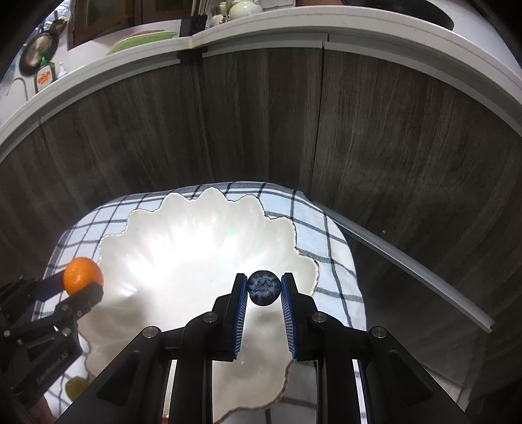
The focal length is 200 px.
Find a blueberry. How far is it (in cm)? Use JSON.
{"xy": [264, 287], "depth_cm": 10.9}
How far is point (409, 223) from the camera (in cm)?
28.4
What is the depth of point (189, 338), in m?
0.06
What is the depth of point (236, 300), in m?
0.09
